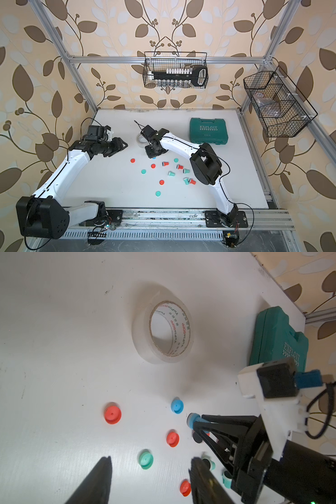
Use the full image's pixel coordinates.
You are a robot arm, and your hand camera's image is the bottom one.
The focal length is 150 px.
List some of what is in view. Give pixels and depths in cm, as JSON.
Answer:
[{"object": "tape roll", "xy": [140, 338], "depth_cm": 22.5}]

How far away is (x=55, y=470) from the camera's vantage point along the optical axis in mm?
186

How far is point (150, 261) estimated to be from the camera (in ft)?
0.87

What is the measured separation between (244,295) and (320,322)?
0.53 metres

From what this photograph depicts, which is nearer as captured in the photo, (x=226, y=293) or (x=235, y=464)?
(x=235, y=464)

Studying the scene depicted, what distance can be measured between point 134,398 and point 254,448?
17.8cm

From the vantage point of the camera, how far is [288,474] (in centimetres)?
18.0

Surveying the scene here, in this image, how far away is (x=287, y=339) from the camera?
0.47 m

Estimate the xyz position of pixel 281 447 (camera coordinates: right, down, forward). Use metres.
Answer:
(0.124, 0.073, 0.182)

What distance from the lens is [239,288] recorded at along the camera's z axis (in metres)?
0.42

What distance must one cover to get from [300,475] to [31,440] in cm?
31.2

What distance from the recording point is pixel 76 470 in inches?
7.90

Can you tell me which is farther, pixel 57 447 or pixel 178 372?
pixel 178 372

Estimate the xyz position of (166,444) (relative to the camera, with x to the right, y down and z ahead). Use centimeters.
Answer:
(-0.4, 12.1, 29.4)

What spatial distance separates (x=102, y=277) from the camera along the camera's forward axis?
21.8 cm

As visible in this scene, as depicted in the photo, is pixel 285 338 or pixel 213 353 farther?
pixel 285 338

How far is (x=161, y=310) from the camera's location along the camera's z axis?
0.27 meters

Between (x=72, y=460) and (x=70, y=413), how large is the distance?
2.50 inches
